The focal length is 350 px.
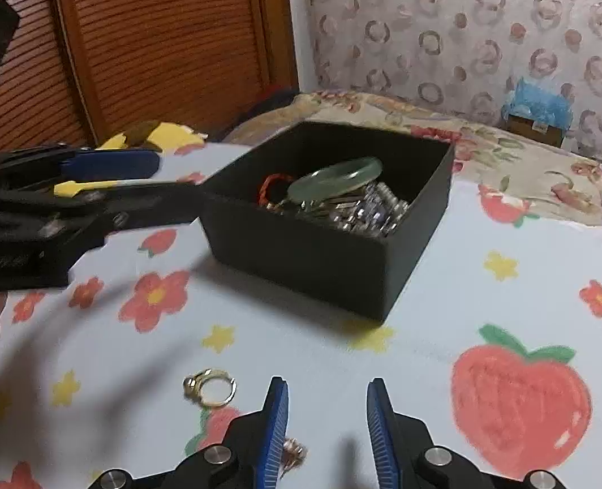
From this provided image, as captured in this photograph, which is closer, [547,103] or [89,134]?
[89,134]

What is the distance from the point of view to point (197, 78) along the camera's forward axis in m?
1.020

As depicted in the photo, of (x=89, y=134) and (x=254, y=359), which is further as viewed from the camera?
(x=89, y=134)

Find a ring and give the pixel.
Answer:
(211, 386)

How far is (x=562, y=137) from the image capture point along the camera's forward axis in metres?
1.323

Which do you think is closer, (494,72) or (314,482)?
(314,482)

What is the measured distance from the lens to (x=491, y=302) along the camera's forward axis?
17.9 centimetres

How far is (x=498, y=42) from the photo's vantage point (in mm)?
1422

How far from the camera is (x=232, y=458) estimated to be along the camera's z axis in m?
0.069

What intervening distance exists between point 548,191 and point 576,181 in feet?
0.553

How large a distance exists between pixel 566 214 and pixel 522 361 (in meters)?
0.801

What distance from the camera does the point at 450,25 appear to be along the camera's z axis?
1.517 m

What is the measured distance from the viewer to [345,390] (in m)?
0.152

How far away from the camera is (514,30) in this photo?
133.1 cm

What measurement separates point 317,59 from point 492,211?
2.235 metres

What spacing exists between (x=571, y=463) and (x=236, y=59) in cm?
133.3

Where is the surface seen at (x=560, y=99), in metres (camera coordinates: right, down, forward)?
(1.324, -0.845, 1.350)

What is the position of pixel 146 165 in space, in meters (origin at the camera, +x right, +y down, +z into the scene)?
(-0.094, -0.051, 0.196)
